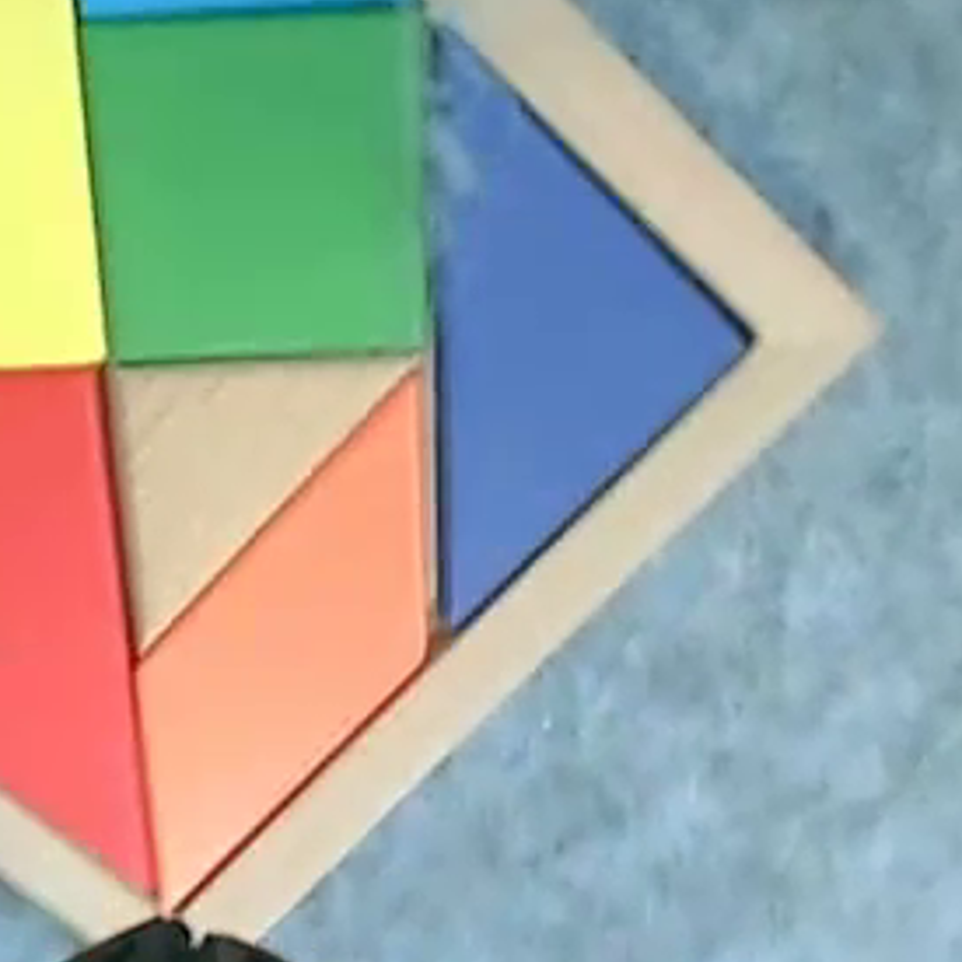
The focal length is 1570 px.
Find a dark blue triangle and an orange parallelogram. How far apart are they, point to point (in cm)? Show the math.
Dark blue triangle: at (554, 341), depth ≈ 17.5 cm
Orange parallelogram: at (309, 655), depth ≈ 18.9 cm
Offset in the image plane ≈ 4.4 cm
Depth offset = 18.9 − 17.5 = 1.4 cm
Distance = √(offset in the image plane² + depth offset²) = √(4.4² + 1.4²) = 4.6 cm
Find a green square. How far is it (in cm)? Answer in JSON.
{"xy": [257, 183], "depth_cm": 16.7}
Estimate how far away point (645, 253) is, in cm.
17.1
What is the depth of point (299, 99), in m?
0.164
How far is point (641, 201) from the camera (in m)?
0.170
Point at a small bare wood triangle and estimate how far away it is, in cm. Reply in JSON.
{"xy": [239, 463], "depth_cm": 17.9}
